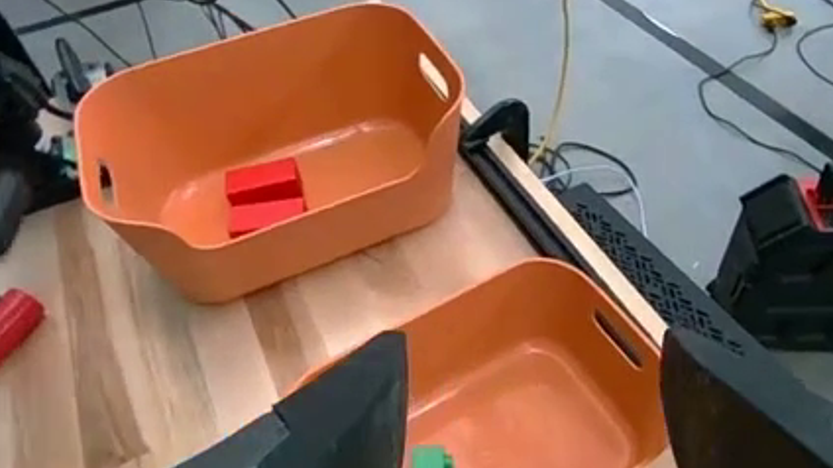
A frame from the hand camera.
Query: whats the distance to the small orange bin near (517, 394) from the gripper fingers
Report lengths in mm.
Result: 340mm
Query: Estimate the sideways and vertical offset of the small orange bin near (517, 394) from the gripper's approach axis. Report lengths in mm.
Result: right: 25mm, down: 191mm
